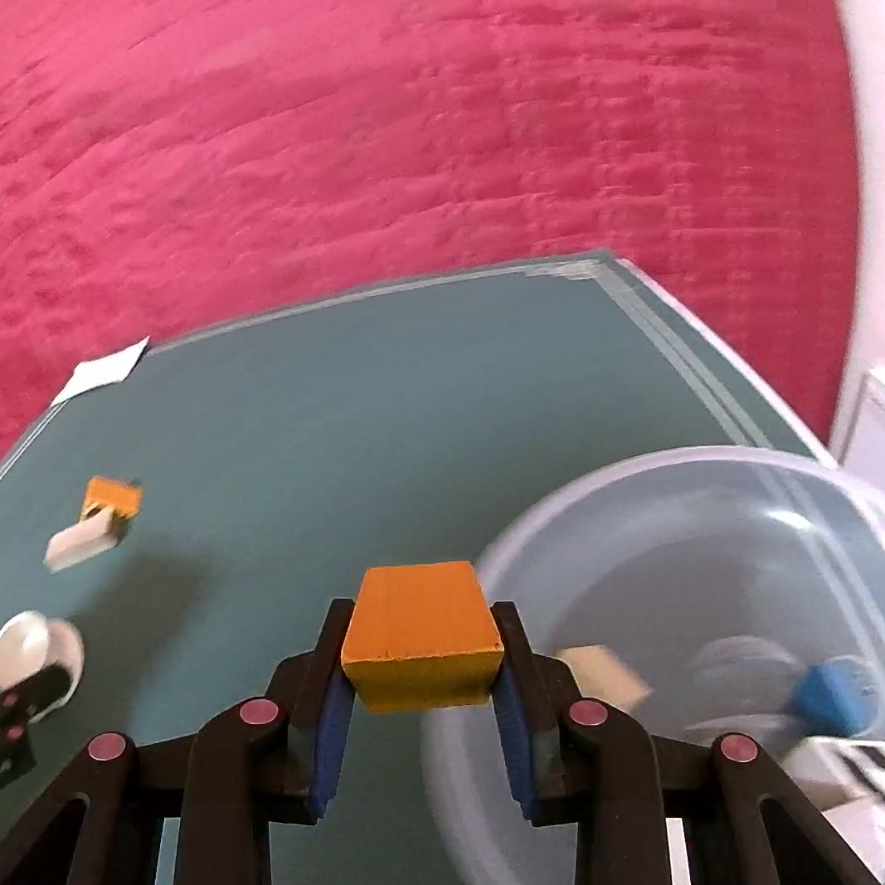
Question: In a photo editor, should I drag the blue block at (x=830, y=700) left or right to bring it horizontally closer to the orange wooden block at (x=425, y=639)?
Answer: left

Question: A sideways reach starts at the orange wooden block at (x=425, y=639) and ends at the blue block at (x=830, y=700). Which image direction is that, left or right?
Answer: right

